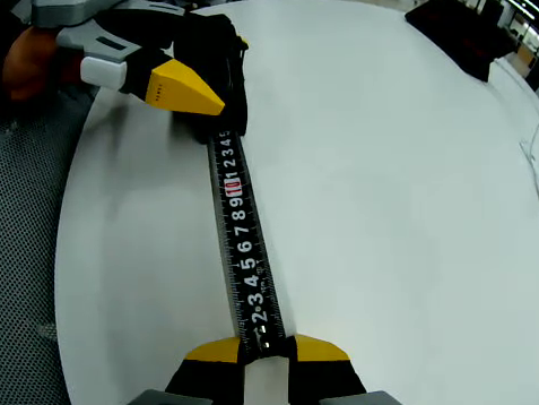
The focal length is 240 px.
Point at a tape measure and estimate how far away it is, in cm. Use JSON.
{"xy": [248, 274], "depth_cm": 11.6}
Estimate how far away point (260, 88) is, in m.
0.19
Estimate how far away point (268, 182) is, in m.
0.16
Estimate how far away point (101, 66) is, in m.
0.10
